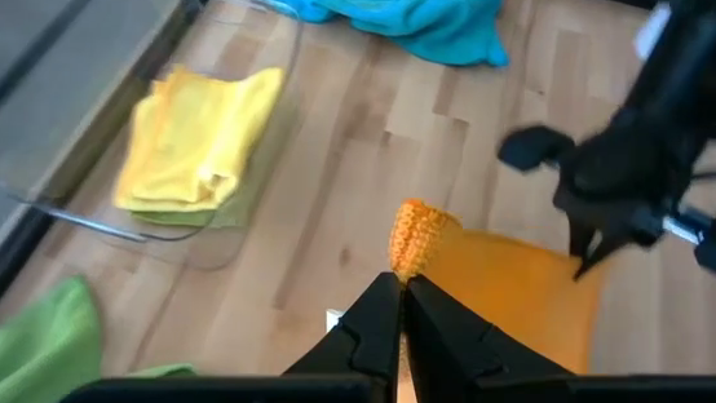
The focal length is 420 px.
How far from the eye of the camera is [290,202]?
16.77 inches

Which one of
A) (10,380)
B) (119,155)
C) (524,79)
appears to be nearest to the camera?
(10,380)

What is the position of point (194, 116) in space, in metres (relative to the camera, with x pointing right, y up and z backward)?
(-0.165, 0.085, -0.427)

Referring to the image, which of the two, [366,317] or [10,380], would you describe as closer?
[366,317]

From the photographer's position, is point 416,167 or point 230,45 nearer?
point 416,167

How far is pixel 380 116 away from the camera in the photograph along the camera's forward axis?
479 mm

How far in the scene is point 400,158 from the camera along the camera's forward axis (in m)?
0.456

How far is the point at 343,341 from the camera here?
67 mm

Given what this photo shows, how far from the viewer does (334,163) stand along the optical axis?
1.473 ft

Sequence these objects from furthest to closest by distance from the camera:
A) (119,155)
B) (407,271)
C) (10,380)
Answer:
(119,155) > (10,380) > (407,271)

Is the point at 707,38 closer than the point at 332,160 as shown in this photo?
Yes

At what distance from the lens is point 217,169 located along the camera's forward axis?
0.349m

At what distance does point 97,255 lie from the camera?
392mm

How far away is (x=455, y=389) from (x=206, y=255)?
37.1 centimetres

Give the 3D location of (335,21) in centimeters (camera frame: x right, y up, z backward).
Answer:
(-2.9, 23.1, -54.4)

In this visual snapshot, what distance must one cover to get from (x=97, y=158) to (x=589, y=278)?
0.490 metres

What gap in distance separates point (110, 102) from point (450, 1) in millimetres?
402

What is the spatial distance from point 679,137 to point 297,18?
0.445 meters

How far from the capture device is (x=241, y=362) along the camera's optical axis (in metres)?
0.355

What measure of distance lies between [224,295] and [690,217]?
1.198 feet

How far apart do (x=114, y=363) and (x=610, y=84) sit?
614mm

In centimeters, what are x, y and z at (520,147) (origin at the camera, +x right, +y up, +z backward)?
(13.1, 4.3, -33.7)

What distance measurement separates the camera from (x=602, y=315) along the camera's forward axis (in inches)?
15.16
